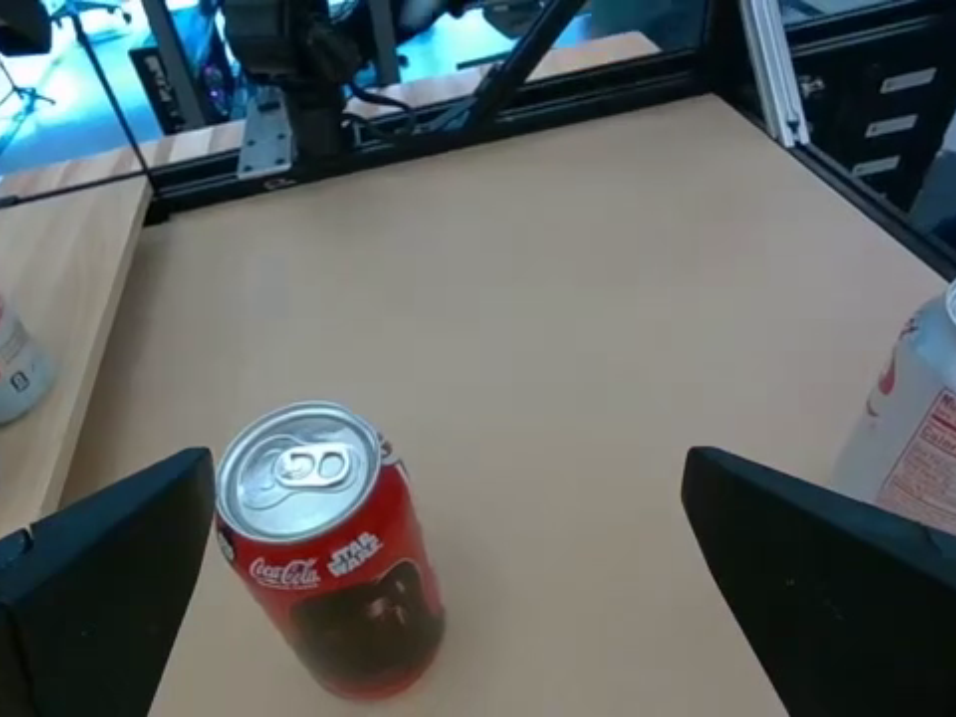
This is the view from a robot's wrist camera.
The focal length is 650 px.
Estimate the silver-and-red can at x=319, y=536's real width, not how big it looks in the image.
a: 2.3 inches b: 1.1 inches
Answer: a: 2.3 inches
How far is the silver-and-red can at x=319, y=536 from me, looking through this camera?
a: 1.9 inches b: 3.8 inches c: 7.6 inches
Answer: c: 7.6 inches
